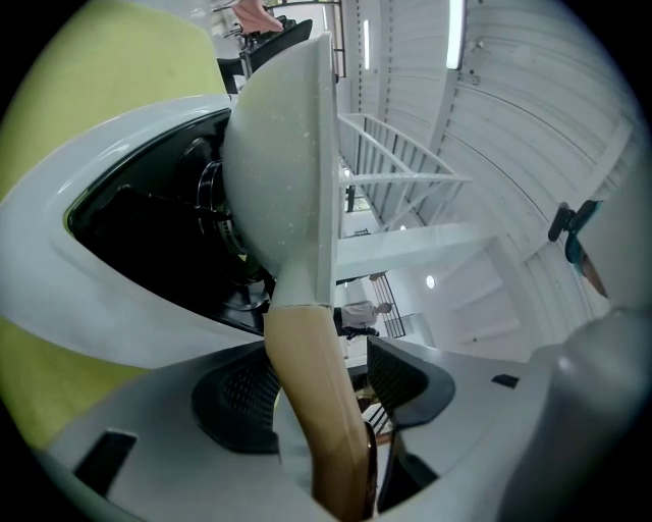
How long would a straight line from pixel [342, 121] to pixel [343, 252] be? (in centimeters) 175.1 cm
I'm wondering how far pixel [418, 233] is from pixel [442, 168]. (in centimeters) 53.9 cm
Camera-to-pixel [343, 252] range? (in centimeters) 103.9 cm
